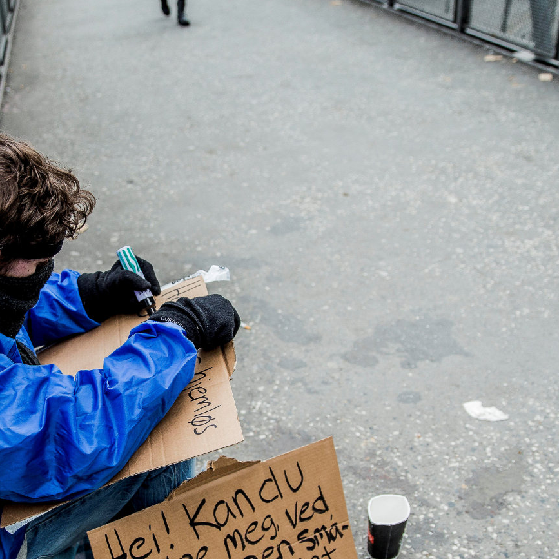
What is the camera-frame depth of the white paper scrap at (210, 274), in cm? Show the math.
Edges: (195, 273), (229, 269)
Physical size across the view ≈ 9.2 cm
Size in pixels = √((229 - 195)² + (273 - 269)²) = 34 px
Focal length ≈ 840 px
Depth = focal length × physical size / size in pixels = 840 × 9.2 / 34 = 227.3 cm
